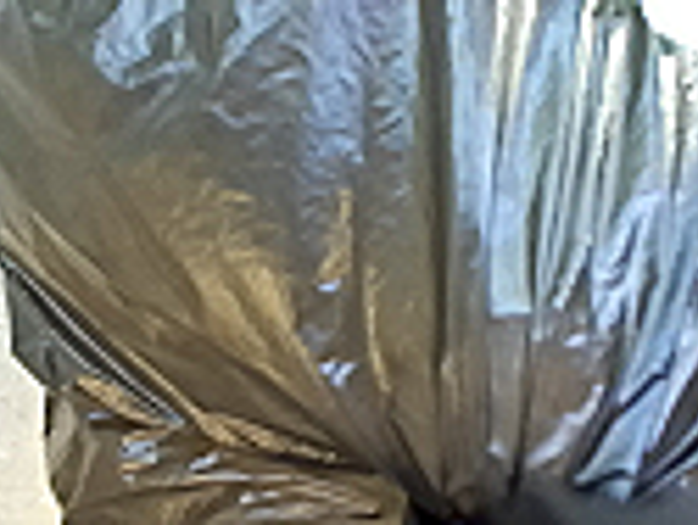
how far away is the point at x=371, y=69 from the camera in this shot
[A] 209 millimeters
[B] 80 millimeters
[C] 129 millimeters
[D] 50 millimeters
C

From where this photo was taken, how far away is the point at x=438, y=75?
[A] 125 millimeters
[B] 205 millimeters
A

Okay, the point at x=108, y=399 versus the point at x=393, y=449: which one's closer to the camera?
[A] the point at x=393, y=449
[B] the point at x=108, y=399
A

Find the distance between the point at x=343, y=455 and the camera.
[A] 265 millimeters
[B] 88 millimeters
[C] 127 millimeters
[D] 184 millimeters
C

